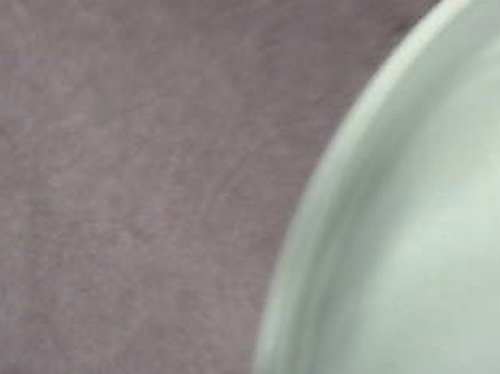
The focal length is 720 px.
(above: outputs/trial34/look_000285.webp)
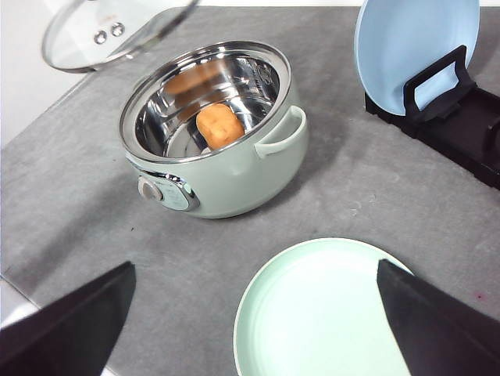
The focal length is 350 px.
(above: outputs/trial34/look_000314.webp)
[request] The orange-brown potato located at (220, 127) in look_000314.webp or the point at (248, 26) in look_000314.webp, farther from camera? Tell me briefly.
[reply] Farther: the point at (248, 26) in look_000314.webp
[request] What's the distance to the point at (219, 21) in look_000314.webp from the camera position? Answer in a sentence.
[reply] The camera is 35.0 inches from the point at (219, 21) in look_000314.webp.
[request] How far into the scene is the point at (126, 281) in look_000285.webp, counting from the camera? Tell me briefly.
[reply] Looks like 12.1 inches.
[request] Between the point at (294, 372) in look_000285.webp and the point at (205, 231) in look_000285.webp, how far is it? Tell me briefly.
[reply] Approximately 7.2 inches.
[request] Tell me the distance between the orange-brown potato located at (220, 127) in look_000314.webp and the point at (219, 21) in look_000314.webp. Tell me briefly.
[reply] approx 20.9 inches
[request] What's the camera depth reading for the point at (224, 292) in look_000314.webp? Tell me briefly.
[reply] 17.0 inches.
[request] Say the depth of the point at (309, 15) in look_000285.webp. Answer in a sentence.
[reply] It's about 13.4 inches away.
